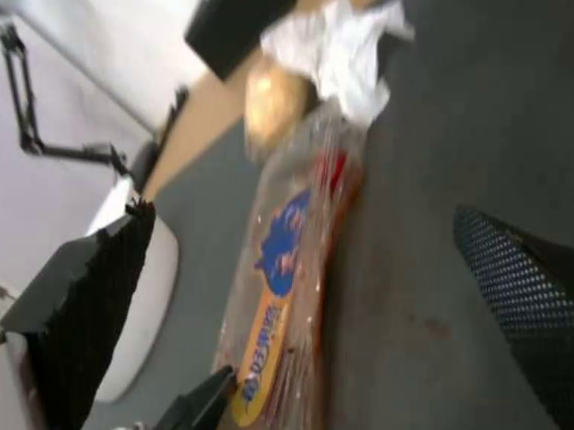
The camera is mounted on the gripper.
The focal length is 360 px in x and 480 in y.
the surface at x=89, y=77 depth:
93 cm.
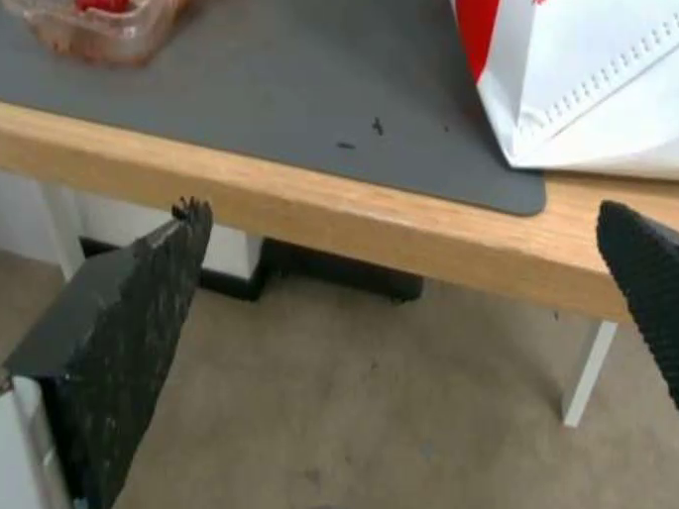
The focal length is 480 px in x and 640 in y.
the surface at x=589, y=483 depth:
104 cm.
